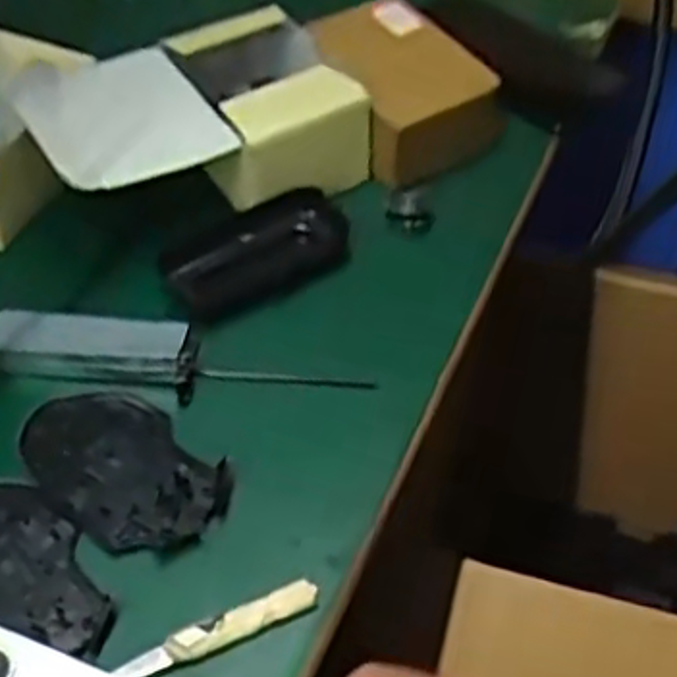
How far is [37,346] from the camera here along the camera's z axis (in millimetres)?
588

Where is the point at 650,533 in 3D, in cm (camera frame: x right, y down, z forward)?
(31.9, 19.9, 114.3)

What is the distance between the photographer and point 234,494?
547 mm

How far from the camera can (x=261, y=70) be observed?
74.1cm

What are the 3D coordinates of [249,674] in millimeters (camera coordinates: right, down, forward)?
(-40, 149, 491)

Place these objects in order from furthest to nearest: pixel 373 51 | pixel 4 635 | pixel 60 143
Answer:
pixel 373 51
pixel 60 143
pixel 4 635

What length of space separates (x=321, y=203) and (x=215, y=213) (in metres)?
0.066

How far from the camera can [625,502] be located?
1.128m

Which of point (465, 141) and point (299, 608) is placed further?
point (465, 141)

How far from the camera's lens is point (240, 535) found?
0.536 meters

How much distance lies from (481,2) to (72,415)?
46.3cm

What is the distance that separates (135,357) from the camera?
581 mm

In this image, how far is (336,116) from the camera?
0.667 metres

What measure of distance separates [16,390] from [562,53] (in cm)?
48.1

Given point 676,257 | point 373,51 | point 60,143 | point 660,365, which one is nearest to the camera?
point 60,143

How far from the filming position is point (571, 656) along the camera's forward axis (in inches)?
28.51

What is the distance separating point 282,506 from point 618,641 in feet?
0.948

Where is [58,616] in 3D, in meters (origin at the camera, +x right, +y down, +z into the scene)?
(-0.128, 0.127, 0.504)

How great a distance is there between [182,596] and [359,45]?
1.357ft

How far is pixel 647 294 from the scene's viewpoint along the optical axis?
3.231 ft

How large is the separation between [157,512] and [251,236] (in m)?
0.194

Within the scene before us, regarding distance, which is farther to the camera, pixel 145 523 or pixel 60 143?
pixel 60 143

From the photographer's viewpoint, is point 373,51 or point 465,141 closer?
point 465,141
